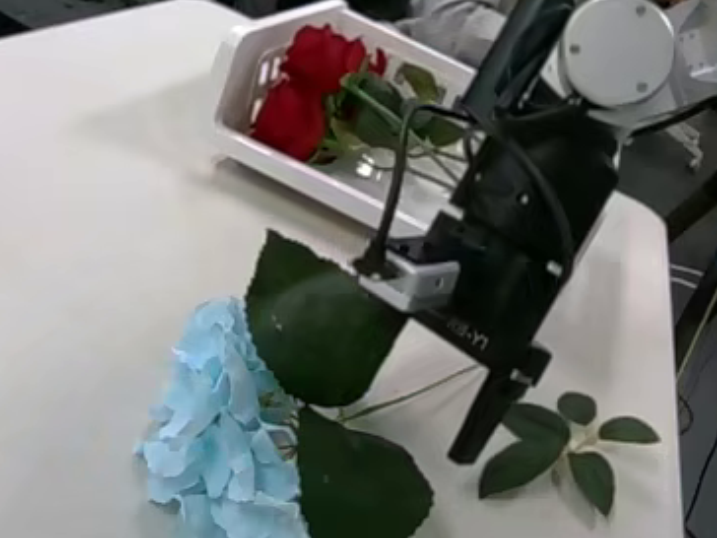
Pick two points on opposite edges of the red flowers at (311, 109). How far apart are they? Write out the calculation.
Real size ~ 12.1 cm
Endpoints: (289, 155), (346, 40)
Size in the image = sqrt((346 - 289)**2 + (155 - 40)**2) = 128 px
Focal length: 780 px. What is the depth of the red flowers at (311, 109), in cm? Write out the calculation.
Distance from the camera = focal length * real size / size in the image = 780 * 12.1 / 128 = 73.7 cm
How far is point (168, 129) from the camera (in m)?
0.73
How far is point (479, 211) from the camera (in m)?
0.45
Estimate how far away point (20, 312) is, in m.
0.47
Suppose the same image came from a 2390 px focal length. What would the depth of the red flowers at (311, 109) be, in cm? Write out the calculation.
Distance from the camera = focal length * real size / size in the image = 2390 * 12.1 / 128 = 225.9 cm
